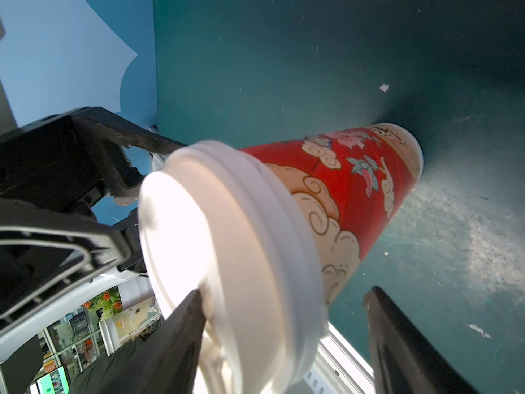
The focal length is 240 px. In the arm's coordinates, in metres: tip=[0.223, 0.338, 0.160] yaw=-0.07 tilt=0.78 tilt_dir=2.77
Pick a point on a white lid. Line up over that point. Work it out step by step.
White lid: at (206, 183)
Spot straight below the gripper: (280, 310)
Error right in the image ≈ -0.012 m
Error up in the image ≈ 0.050 m
Image right, in the arm's axes = (cos(yaw), sin(yaw)) = (cos(-0.07), sin(-0.07)) = (0.998, -0.070)
Image up, in the arm's axes = (-sin(yaw), cos(yaw)) = (0.070, 0.998)
Move = error right × image right + error up × image up = -0.012 × (0.998, -0.070) + 0.050 × (0.070, 0.998) = (-0.008, 0.051) m
New position = tip + move = (0.223, 0.338) + (-0.008, 0.051) = (0.215, 0.389) m
Distance to move = √((-0.008)² + 0.051²) = 0.052 m
Lined up already (within 0.02 m)? 0.052 ≥ 0.02, so no
